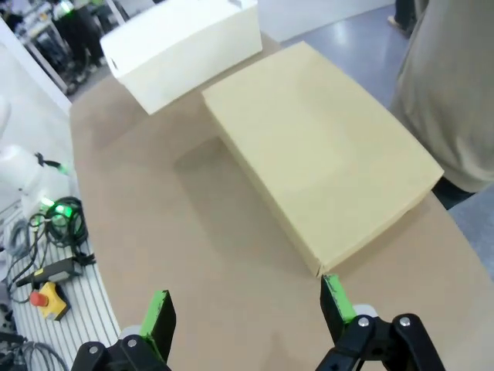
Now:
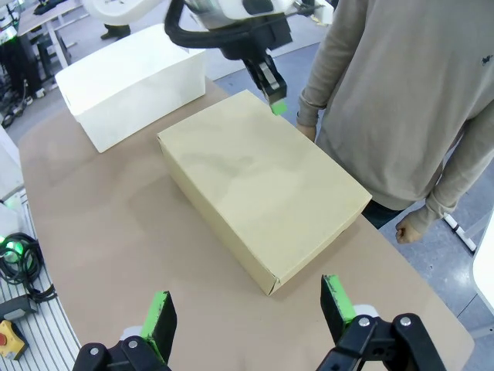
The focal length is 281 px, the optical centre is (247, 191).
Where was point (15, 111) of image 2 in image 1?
[78, 79]
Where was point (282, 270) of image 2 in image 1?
[328, 255]
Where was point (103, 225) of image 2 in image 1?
[147, 189]
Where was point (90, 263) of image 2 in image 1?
[131, 228]
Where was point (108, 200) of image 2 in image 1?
[154, 163]
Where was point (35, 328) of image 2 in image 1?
[79, 290]
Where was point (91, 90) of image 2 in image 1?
[141, 51]
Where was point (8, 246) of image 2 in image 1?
[57, 209]
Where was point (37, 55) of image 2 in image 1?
[99, 25]
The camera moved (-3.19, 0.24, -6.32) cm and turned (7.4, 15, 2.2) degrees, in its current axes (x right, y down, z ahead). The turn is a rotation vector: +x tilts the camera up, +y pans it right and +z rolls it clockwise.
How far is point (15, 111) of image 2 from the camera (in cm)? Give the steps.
Match in image 1: (78, 79)
Lens distortion: too large to triangulate
Estimated depth ~ 205.1 cm
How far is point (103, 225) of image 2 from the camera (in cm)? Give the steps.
Match in image 1: (147, 189)
Lens distortion: too large to triangulate
Estimated depth ~ 52.6 cm
